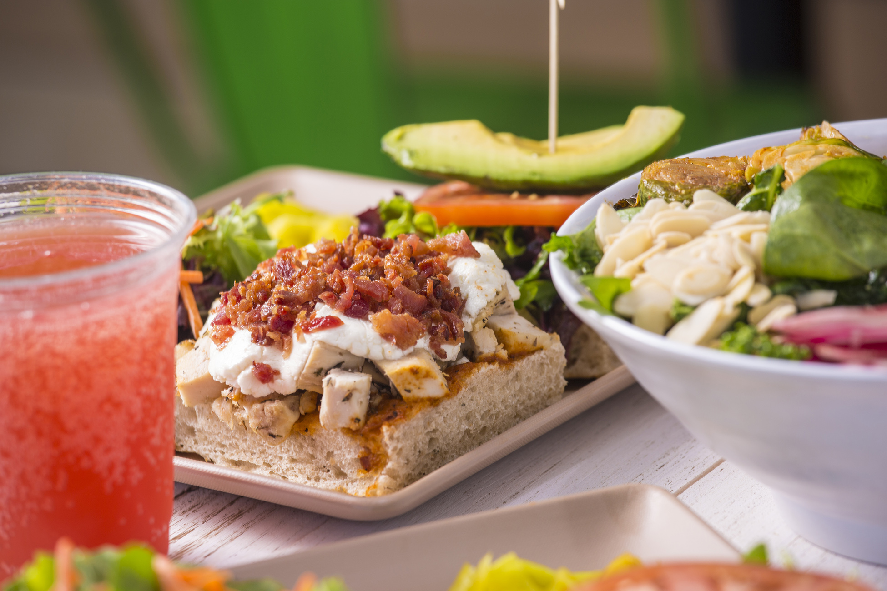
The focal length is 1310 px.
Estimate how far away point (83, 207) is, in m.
0.364
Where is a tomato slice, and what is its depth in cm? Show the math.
Position in the image: (495, 207)
Edge pixels: (413, 204), (584, 202)
Span in pixels = sqrt((584 - 413)^2 + (204 - 202)^2) = 171 px
Real span ≈ 6.4 cm
Distance = focal length * real span / span in pixels = 1310 * 6.4 / 171 = 49.0 cm
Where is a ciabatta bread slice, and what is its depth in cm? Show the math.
Position in the image: (386, 432)
Edge pixels: (176, 448), (561, 394)
Span in pixels = sqrt((561 - 176)^2 + (448 - 394)^2) = 389 px
Real span ≈ 11.8 cm
Distance = focal length * real span / span in pixels = 1310 * 11.8 / 389 = 39.7 cm
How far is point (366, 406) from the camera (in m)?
0.380
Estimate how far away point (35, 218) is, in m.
0.360
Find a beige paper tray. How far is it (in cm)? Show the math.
Position in the image: (440, 478)
Edge pixels: (255, 173), (440, 489)
Span in pixels = sqrt((440 - 255)^2 + (489 - 173)^2) = 366 px
Real span ≈ 10.8 cm
Distance = focal length * real span / span in pixels = 1310 * 10.8 / 366 = 38.7 cm
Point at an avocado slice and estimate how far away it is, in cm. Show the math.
Position in the image: (531, 154)
Edge pixels: (385, 152), (677, 138)
Span in pixels = sqrt((677 - 385)^2 + (152 - 138)^2) = 292 px
Real span ≈ 11.2 cm
Distance = focal length * real span / span in pixels = 1310 * 11.2 / 292 = 50.2 cm
